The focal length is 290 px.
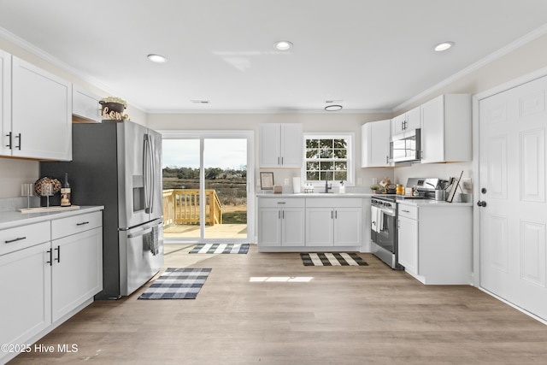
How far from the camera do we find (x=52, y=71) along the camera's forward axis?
10.2 ft

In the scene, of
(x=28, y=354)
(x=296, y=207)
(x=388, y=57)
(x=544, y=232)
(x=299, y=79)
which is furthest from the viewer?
(x=296, y=207)

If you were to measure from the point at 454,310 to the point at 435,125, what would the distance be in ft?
6.92

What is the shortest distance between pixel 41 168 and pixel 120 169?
2.81 feet

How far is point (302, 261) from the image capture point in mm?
4305

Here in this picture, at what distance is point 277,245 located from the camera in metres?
4.77

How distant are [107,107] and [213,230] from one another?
117 inches

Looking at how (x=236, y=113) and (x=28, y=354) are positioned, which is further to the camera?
(x=236, y=113)

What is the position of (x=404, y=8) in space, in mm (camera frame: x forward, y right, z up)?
(2143, 986, 1311)

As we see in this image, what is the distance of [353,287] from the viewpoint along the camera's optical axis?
10.6 feet

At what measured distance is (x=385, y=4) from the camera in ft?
6.89

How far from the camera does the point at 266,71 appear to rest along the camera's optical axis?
11.1 ft

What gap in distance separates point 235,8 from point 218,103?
2.80 meters

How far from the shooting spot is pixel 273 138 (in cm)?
505

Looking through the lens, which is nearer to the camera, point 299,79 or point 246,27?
point 246,27

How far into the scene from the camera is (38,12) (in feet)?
7.23

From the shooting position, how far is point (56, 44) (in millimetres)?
2766

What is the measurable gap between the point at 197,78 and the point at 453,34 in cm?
281

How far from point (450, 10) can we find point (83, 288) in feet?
12.7

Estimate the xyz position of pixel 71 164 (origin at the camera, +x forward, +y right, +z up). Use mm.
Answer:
(2910, -2064, 183)

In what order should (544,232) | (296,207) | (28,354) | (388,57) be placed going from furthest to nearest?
(296,207), (388,57), (544,232), (28,354)

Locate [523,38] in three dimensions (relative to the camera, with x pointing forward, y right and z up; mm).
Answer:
(2605, 2285, 1320)

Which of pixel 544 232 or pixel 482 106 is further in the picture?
pixel 482 106
